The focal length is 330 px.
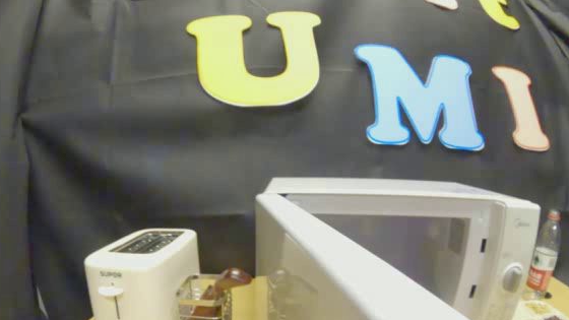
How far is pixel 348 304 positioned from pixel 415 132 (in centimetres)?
81.1

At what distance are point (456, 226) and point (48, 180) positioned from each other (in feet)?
3.087

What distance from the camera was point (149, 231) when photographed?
60.6 cm

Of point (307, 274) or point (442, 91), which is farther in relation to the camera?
point (442, 91)

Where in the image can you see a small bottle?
(545,253)

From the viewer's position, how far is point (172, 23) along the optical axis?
2.742 ft

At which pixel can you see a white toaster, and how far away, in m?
[140,291], 0.390 m

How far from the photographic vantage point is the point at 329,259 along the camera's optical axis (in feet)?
0.569

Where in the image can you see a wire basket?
[204,311]

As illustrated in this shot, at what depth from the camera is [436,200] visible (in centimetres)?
42.9

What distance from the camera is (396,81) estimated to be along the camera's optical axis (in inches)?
33.68

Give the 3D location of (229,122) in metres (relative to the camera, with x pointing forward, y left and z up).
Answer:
(0.790, 0.130, 0.107)

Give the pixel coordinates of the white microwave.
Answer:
(460, 240)

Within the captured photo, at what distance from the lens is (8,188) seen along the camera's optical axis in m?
0.610

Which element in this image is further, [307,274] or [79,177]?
[79,177]

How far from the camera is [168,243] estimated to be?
0.514 meters

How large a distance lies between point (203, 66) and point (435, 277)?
0.753m

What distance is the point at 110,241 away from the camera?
0.725 m

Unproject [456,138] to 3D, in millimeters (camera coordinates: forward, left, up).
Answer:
(857, -504, 103)

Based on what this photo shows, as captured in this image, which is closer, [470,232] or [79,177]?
[470,232]

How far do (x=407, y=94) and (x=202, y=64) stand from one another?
1.807 feet
